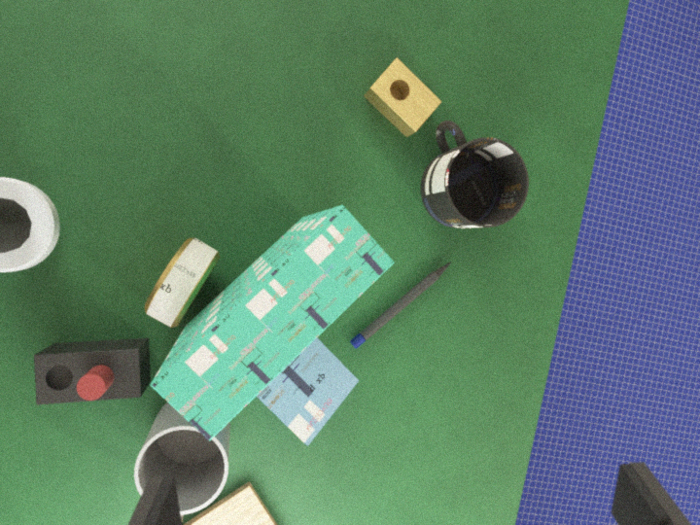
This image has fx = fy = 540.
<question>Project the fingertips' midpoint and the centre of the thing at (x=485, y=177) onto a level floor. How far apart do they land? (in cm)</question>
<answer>24 cm</answer>
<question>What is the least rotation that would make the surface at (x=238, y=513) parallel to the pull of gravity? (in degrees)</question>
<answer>90°</answer>
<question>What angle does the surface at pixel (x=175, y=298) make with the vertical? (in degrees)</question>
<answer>74°</answer>
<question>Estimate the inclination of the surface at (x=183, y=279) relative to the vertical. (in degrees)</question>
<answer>80°</answer>
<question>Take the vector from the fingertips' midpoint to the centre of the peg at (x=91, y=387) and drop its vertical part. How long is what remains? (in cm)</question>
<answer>18 cm</answer>
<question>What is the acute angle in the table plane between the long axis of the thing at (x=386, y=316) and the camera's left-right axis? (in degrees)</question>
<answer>38°</answer>
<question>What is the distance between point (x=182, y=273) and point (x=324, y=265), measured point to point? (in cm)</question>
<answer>18 cm</answer>
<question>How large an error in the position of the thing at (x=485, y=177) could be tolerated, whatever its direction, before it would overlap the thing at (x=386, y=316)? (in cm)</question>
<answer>4 cm</answer>
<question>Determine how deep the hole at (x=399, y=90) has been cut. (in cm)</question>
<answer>3 cm</answer>
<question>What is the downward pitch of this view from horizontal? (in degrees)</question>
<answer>78°</answer>
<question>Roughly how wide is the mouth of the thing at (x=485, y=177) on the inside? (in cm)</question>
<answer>9 cm</answer>
